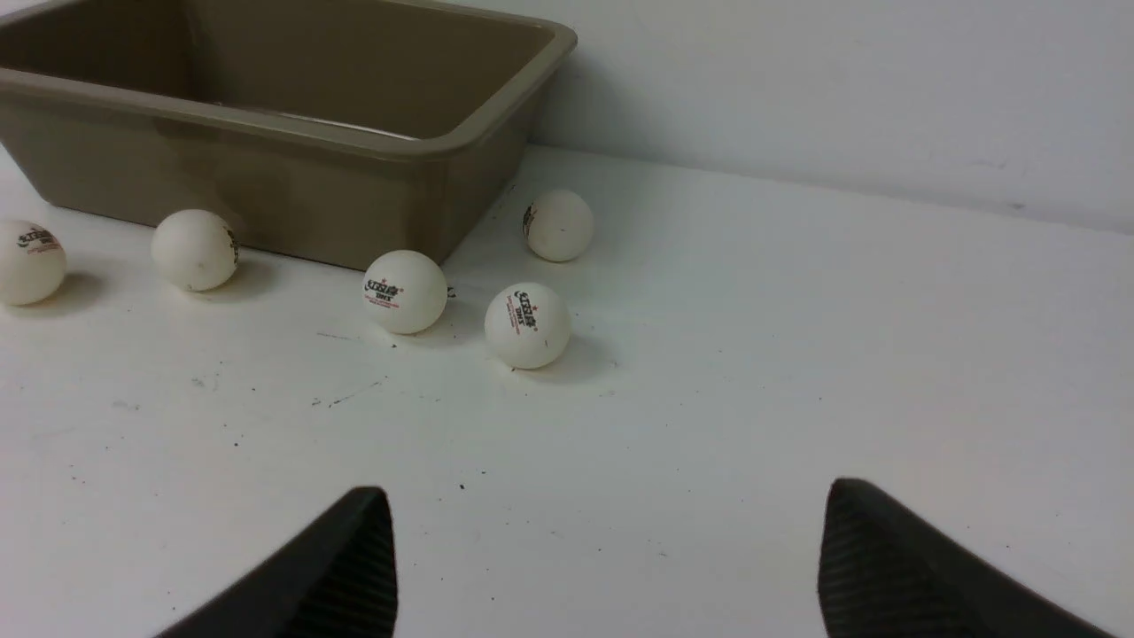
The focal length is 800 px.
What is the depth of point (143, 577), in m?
0.278
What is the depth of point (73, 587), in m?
0.273
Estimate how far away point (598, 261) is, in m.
0.466
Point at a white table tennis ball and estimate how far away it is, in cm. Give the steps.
Location: (33, 258)
Edge pixels: (33, 223), (33, 302)
Apparent span = 302 - 223 = 79 px
Physical span ~ 3.8 cm
Depth = focal length * physical span / apparent span = 800 * 3.8 / 79 = 38.5 cm
